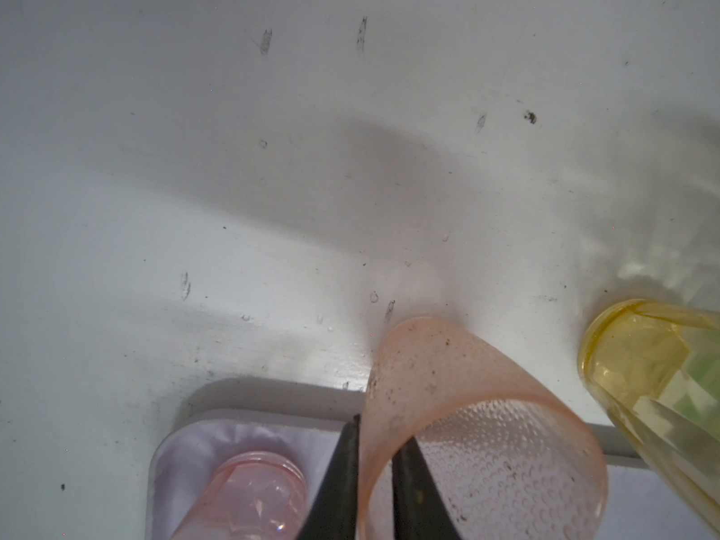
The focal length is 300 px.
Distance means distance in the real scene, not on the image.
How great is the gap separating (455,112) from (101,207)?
0.521 feet

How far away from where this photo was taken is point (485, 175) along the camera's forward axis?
0.139 metres

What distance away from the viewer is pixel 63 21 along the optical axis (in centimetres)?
12.1

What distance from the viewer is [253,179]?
0.136m

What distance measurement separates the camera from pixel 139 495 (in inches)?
6.77

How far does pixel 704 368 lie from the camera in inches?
4.23

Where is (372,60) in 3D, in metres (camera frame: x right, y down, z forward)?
(0.006, -0.083, 0.127)

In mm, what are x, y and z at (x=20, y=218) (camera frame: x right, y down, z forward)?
(-144, -21, 136)

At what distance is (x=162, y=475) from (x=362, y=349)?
0.382 feet

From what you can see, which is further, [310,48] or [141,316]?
[141,316]

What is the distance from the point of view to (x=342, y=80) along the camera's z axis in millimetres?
128

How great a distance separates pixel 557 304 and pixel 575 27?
0.120 metres

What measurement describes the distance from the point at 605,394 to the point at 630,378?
0.020m

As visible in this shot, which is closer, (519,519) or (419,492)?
(419,492)

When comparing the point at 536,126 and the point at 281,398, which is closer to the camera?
the point at 536,126

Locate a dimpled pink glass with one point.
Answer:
[459,387]

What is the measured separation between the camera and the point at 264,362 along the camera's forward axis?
0.157 metres

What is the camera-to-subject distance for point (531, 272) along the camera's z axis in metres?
0.151
